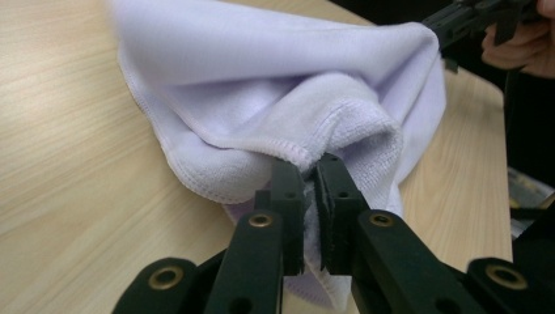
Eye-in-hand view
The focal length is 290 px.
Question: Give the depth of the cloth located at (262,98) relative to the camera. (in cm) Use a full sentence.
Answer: The depth of the cloth located at (262,98) is 18.2 cm.

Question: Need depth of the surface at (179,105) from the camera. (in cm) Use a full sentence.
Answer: The surface at (179,105) appears at a camera distance of 19.0 cm.

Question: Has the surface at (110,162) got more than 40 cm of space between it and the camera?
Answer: No.

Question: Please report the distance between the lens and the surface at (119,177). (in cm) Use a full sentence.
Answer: From the viewpoint of this photo, the surface at (119,177) is 17.9 cm away.

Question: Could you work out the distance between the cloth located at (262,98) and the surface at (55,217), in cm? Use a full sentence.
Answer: A straight line from the cloth located at (262,98) to the surface at (55,217) would be 13.5 cm long.

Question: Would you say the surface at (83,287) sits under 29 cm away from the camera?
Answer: Yes.

